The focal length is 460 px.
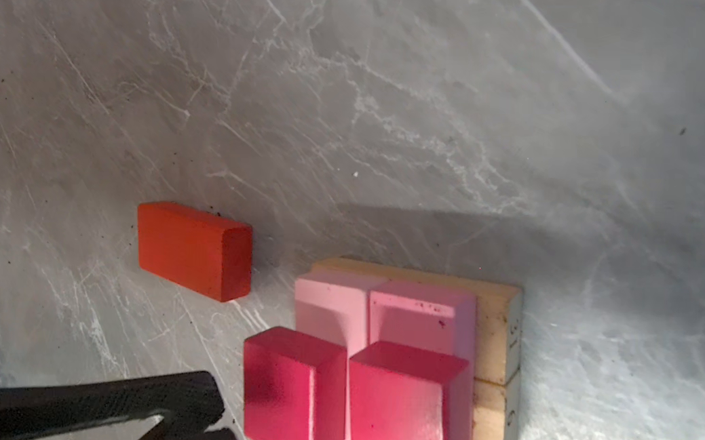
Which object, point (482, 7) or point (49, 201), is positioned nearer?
point (482, 7)

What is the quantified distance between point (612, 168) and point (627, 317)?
4.0 centimetres

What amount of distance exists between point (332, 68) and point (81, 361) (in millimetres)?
256

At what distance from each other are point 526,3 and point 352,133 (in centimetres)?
7.3

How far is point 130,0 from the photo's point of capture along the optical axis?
0.815 feet

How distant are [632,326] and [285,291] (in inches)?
5.33

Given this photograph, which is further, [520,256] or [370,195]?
[370,195]

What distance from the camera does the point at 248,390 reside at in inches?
5.88

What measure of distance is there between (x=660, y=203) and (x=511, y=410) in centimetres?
7.1

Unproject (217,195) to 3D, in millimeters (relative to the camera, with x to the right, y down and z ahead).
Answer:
(-59, -10, 223)

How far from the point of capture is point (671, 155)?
10.7 cm

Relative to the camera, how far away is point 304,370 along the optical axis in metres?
0.133

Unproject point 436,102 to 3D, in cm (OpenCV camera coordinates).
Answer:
(2.8, -3.6, 14.8)

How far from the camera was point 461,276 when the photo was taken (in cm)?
14.8

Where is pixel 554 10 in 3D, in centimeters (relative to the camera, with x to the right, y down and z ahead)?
(5.7, -5.6, 12.2)

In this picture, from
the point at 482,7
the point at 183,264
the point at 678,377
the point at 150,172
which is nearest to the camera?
the point at 678,377

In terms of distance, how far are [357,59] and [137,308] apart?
0.616ft

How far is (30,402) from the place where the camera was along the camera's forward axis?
0.133 metres

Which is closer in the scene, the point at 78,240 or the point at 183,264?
the point at 183,264

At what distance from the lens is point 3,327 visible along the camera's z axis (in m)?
0.392

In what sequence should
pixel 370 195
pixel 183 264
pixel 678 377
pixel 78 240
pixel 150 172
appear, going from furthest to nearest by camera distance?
pixel 78 240 > pixel 150 172 > pixel 183 264 > pixel 370 195 > pixel 678 377

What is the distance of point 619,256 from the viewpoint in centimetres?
11.7

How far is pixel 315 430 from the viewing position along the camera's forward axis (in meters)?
0.134
